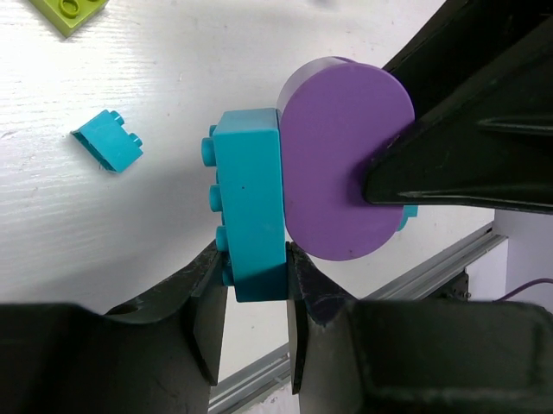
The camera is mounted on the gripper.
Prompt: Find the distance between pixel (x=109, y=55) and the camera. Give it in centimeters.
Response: 21.1 cm

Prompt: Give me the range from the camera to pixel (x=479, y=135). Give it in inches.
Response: 3.7 in

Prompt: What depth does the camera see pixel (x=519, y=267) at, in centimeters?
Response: 67.9 cm

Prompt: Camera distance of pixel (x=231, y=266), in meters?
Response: 0.130 m

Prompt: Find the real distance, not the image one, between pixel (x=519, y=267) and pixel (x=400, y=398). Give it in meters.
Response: 0.823 m

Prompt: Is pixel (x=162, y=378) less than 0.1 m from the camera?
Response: yes

